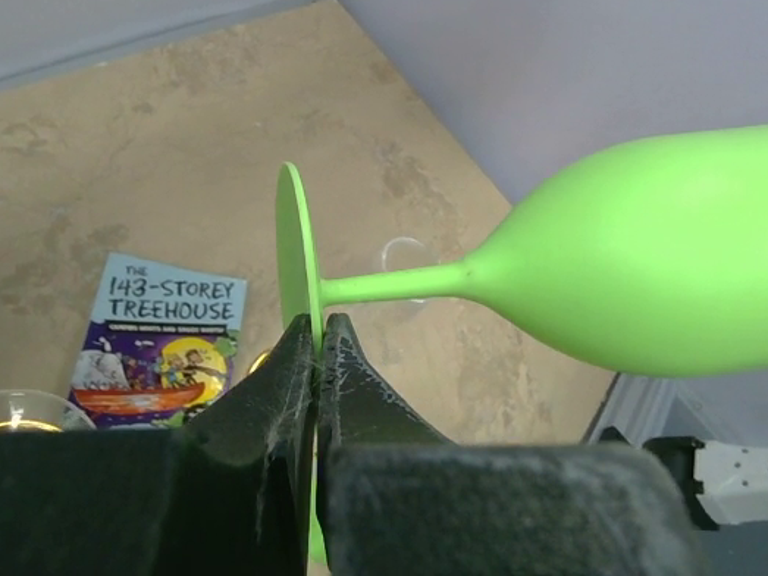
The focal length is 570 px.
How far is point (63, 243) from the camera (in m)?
0.52
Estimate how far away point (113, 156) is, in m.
0.59
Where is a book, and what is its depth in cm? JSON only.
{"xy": [165, 324], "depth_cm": 51.3}
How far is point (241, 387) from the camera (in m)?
0.10
